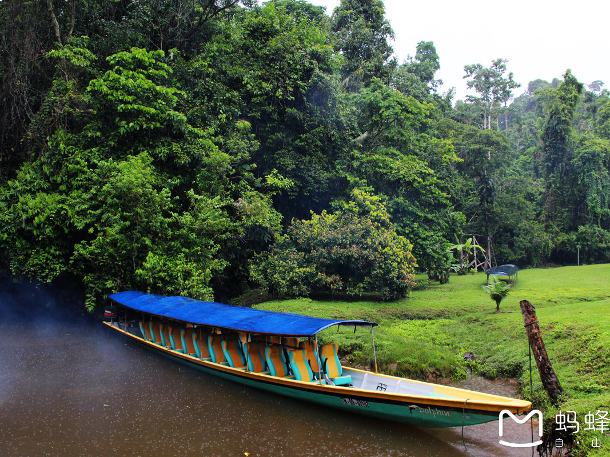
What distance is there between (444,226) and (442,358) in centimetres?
1238

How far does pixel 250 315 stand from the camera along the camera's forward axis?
8691 millimetres

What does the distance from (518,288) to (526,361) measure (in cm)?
1029

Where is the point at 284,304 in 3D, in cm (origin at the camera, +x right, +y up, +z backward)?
(-66, -253, -1355)

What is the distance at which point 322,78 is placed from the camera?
17.9m

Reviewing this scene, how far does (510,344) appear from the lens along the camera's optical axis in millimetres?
9118

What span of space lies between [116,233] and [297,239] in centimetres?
636

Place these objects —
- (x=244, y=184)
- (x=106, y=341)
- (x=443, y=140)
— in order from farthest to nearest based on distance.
(x=443, y=140), (x=244, y=184), (x=106, y=341)

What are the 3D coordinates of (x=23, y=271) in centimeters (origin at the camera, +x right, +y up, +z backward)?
(-906, -139, -1312)

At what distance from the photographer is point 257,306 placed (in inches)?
542

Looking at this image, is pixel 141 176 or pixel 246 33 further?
pixel 246 33

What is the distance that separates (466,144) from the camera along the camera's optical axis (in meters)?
27.3

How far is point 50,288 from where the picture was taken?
1576 centimetres

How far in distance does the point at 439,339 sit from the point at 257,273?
23.9 feet

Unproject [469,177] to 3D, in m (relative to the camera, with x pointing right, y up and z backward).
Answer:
(11.44, 3.57, -28.59)

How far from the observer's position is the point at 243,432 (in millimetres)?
6680

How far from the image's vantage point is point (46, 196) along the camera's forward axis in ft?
42.6

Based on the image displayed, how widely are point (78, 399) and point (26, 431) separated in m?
1.37

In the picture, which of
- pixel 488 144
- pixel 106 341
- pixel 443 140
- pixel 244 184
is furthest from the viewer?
pixel 488 144

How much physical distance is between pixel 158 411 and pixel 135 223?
740cm

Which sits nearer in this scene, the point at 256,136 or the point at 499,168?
the point at 256,136

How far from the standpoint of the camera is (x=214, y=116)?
16.6m

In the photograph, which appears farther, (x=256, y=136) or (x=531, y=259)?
(x=531, y=259)
